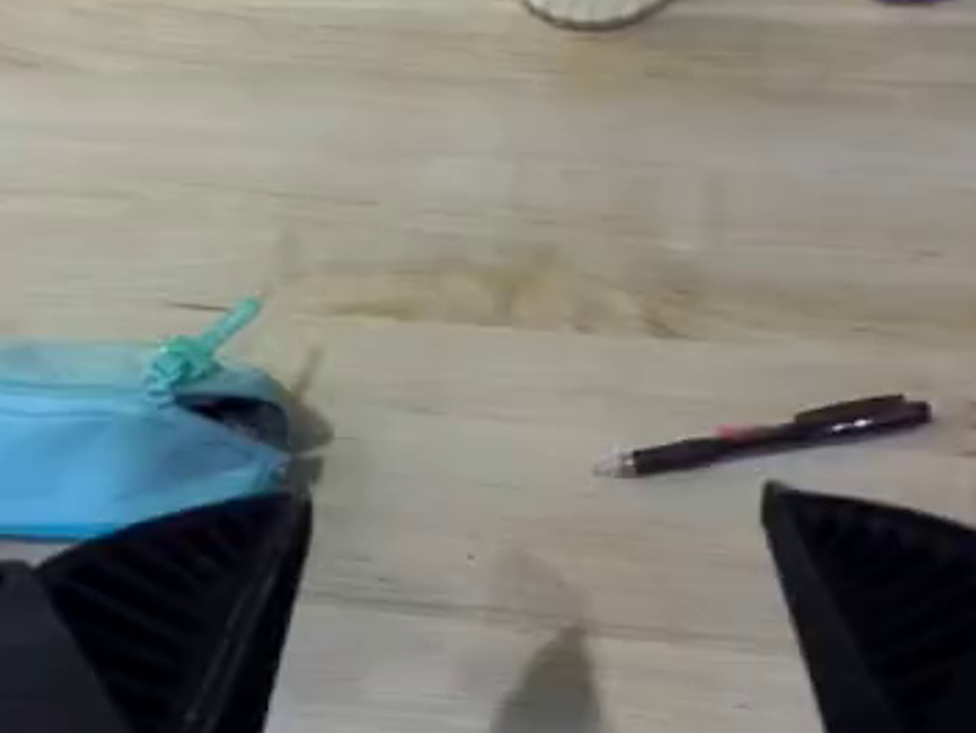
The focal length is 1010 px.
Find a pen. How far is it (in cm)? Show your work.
Location: (767, 435)
Opposite edges: (600, 465), (929, 406)
Size in pixels = sqrt((929 - 600)^2 + (465 - 406)^2) = 334 px
Actual size ≈ 14.2 cm
Depth = focal length * actual size / size in pixels = 1010 * 14.2 / 334 = 42.9 cm
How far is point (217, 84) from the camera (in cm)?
54.1
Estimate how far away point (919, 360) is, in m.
0.445
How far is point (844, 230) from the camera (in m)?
0.471
